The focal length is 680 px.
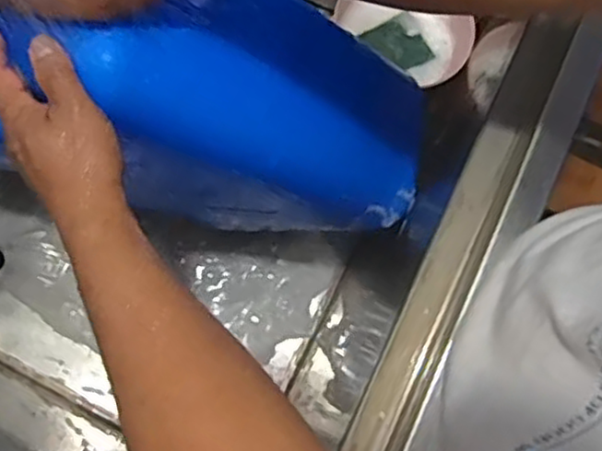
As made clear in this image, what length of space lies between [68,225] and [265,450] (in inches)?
6.64

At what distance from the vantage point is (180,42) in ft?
1.451

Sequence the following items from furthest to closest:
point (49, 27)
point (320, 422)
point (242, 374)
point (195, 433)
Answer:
point (320, 422) > point (49, 27) > point (242, 374) > point (195, 433)

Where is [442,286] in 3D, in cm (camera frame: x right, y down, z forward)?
(9.7, 4.2, 50.5)

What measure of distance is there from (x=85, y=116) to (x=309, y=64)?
0.213 m

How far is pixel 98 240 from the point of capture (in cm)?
37.3

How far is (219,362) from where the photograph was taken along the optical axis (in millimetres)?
347

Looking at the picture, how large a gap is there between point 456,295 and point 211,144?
0.208 metres

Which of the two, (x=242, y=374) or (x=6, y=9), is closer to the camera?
(x=242, y=374)

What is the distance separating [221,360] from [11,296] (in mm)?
607

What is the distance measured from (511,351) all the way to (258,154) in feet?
0.789

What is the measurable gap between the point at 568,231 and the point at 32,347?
2.183ft

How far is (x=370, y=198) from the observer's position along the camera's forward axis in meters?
0.642

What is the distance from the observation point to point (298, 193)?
23.45 inches

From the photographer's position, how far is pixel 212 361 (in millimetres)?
345

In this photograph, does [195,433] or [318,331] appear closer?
[195,433]

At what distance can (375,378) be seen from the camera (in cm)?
50.3

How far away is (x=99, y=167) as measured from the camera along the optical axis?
15.30 inches

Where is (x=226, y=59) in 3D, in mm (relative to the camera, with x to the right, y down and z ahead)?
(-55, -120, 475)

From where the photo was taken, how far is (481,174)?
1.712 ft

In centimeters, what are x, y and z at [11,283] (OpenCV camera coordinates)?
(-38.2, 7.6, 85.4)

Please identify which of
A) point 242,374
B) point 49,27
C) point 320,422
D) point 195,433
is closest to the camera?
point 195,433

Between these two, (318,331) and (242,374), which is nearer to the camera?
(242,374)
